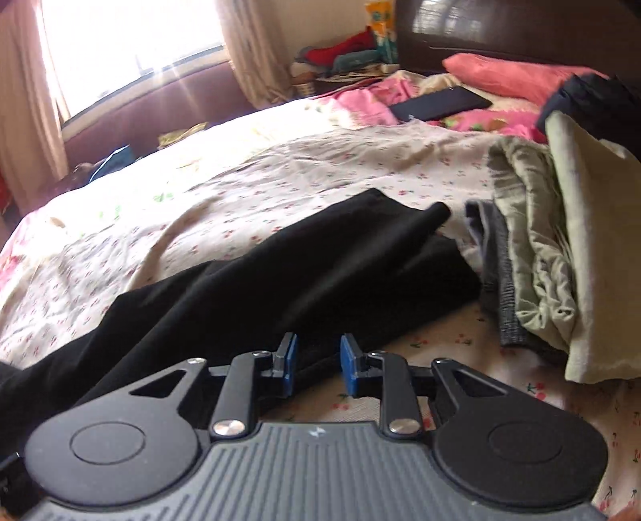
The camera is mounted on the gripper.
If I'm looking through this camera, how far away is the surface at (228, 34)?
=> It's 141.1 cm away.
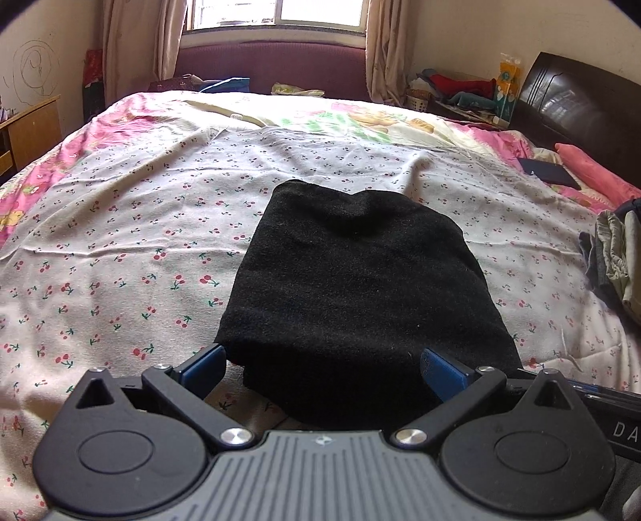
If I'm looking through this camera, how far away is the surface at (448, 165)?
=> It's 59.4 cm away.
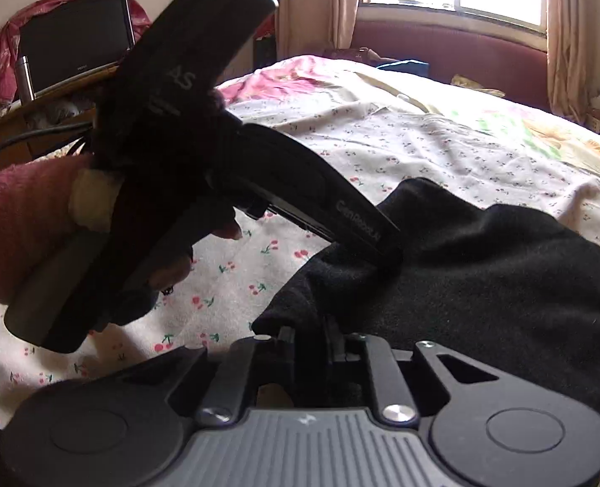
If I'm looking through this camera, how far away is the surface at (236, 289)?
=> It's 22.3 cm away.
